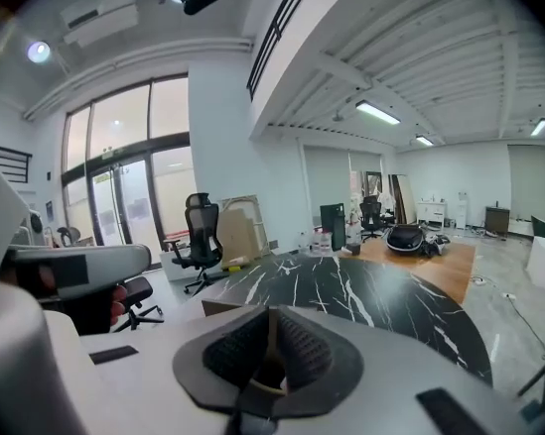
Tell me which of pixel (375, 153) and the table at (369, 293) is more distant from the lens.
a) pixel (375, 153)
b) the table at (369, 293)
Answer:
a
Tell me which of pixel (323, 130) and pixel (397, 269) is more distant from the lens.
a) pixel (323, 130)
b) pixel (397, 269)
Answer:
a
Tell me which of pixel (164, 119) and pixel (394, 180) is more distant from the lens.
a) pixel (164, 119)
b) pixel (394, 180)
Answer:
b
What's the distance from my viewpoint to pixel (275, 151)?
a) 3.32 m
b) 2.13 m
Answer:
a
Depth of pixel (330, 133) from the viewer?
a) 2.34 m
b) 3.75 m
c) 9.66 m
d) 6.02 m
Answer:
b
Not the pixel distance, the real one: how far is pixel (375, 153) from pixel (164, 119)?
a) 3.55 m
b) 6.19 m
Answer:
b
